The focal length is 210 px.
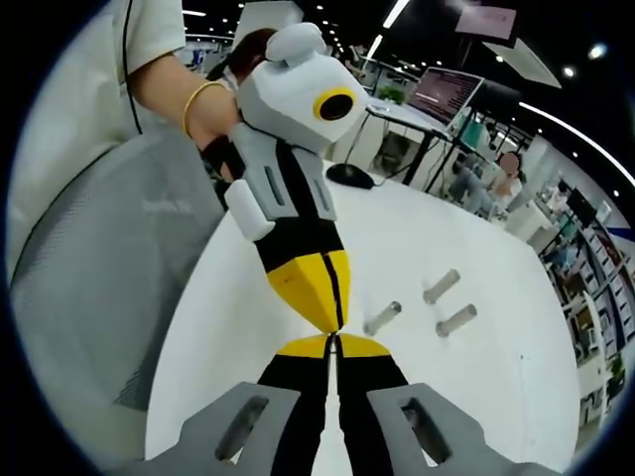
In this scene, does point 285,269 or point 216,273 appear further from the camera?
point 216,273

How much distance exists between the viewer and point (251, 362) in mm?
173

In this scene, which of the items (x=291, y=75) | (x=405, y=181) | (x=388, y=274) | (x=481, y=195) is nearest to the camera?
(x=291, y=75)

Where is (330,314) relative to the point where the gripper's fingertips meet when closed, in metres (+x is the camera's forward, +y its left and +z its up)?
(-0.019, 0.002, 0.023)

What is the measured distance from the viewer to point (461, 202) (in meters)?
1.824

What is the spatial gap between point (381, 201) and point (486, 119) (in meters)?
5.771

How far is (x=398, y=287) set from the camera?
290 mm

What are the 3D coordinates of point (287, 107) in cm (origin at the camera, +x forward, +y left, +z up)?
(9.9, 2.3, 7.5)

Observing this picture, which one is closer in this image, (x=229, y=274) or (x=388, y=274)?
(x=229, y=274)

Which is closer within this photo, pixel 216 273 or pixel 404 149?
pixel 216 273

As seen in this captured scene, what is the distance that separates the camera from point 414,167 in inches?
31.16

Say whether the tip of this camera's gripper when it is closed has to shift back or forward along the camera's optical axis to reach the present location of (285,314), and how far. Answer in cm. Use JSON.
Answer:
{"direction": "forward", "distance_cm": 9.4}

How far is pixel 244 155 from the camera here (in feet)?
0.326

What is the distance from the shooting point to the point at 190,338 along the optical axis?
16.6 cm

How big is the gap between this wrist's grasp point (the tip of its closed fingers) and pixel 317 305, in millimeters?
37

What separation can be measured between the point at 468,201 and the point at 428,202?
1.644 m

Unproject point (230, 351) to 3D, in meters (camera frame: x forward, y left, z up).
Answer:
(0.174, 0.097, -0.109)

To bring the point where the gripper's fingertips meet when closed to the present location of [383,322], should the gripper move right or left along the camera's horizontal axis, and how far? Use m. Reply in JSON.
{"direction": "right", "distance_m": 0.054}

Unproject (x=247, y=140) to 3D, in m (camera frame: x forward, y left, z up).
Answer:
(0.103, 0.045, 0.058)

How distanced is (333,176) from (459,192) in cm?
209.7

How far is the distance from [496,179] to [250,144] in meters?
2.412

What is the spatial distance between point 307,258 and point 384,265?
23.0 centimetres

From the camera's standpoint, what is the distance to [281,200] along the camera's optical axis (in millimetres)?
110

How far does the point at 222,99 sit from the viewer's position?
0.115 m

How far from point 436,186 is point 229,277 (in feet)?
7.517

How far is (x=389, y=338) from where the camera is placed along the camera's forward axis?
230 millimetres

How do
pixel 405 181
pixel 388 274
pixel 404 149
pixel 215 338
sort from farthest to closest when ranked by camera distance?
pixel 404 149 > pixel 405 181 > pixel 388 274 > pixel 215 338
